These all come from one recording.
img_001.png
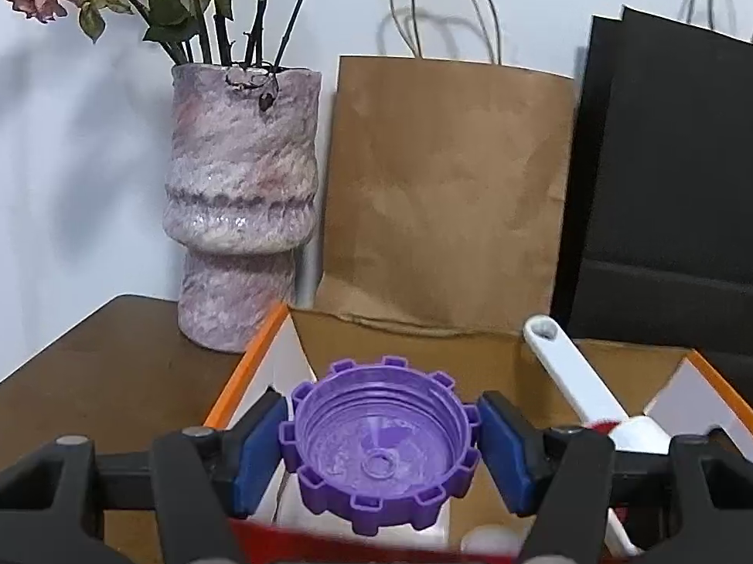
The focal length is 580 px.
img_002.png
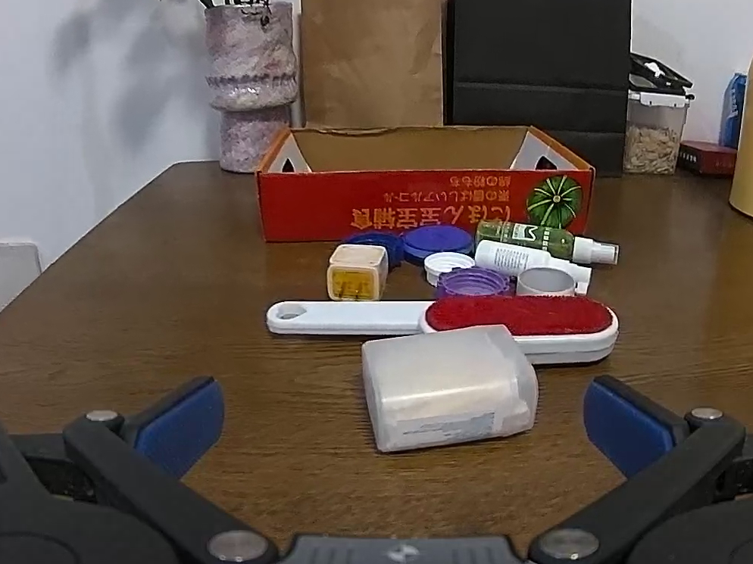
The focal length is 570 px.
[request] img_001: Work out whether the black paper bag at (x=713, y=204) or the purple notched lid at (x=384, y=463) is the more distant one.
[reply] The black paper bag is further.
